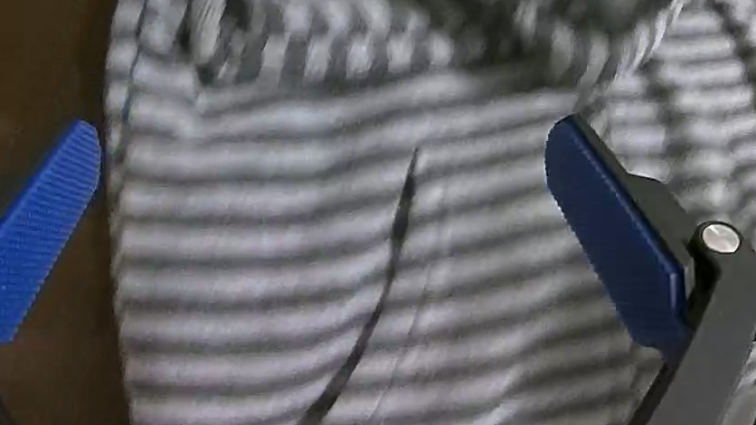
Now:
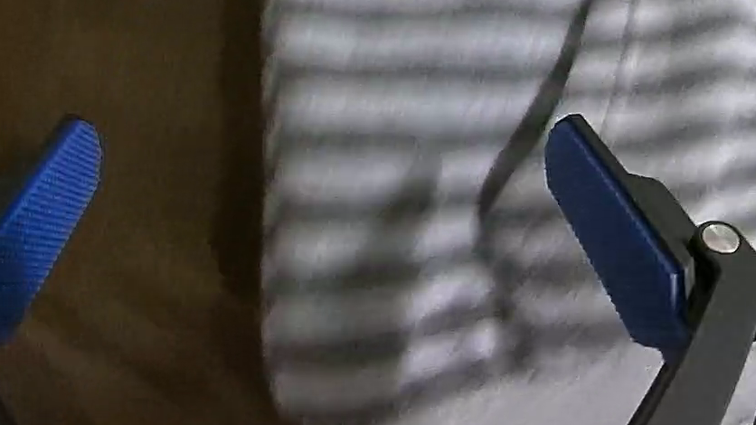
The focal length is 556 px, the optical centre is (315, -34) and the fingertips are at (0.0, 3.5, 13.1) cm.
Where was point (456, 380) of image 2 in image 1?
out of view
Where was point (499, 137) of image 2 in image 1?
[295, 414]
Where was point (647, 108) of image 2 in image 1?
[419, 394]
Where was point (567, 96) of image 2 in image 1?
[346, 388]
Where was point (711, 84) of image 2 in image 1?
[482, 375]
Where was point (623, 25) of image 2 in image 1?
[407, 330]
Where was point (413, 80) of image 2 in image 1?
[222, 390]
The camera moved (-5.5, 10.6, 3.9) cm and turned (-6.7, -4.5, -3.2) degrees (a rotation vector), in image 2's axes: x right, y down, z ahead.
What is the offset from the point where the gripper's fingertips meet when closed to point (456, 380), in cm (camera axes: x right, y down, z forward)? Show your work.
In image 1: out of view, so can't triangulate
Estimated depth ≈ 10.9 cm
Right of the camera ≈ 3.6 cm
Down from the camera ≈ 10.6 cm
Offset = (right, down, depth) − fingertips = (3.6, 10.6, 10.9) − (0.0, 3.5, 13.1) = (3.6, 7.1, -2.2) cm
Would the fingertips close on that exact spot? no
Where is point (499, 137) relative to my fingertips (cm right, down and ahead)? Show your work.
In image 1: (295, 414)
Lens distortion: too large to triangulate
Estimated depth ≈ 13.8 cm
Right of the camera ≈ 4.9 cm
Down from the camera ≈ 4.6 cm
Offset = (right, down, depth) − fingertips = (4.9, 4.6, 13.8) − (0.0, 3.5, 13.1) = (4.9, 1.1, 0.7) cm
Would the fingertips close on that exact spot? maybe
